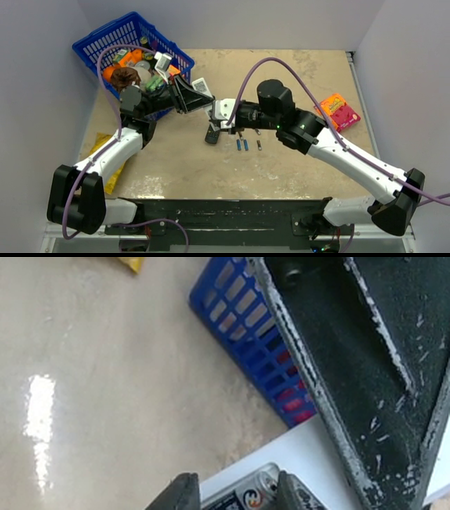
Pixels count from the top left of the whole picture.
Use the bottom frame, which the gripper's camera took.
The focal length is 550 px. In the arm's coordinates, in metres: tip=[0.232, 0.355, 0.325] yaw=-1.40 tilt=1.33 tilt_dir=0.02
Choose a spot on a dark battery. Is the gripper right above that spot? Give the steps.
Dark battery: pixel (242, 506)
Spot straight below the gripper: (234, 486)
Offset right in the image ≈ 0.002 m
Offset up in the image ≈ -0.005 m
Image right, in the arm's axes = (cos(yaw), sin(yaw)) = (cos(-1.40), sin(-1.40)) = (0.170, -0.985)
Image up, in the arm's axes = (-sin(yaw), cos(yaw)) = (0.985, 0.170)
Move = offset right × image right + offset up × image up = 0.002 × (0.170, -0.985) + (-0.005) × (0.985, 0.170) = (-0.005, -0.003) m
Target = tip + move = (0.232, 0.355) + (-0.005, -0.003) = (0.227, 0.352) m
Distance to move = √((-0.005)² + (-0.003)²) = 0.006 m
Lined up (within 0.02 m)? 0.006 < 0.02, so yes
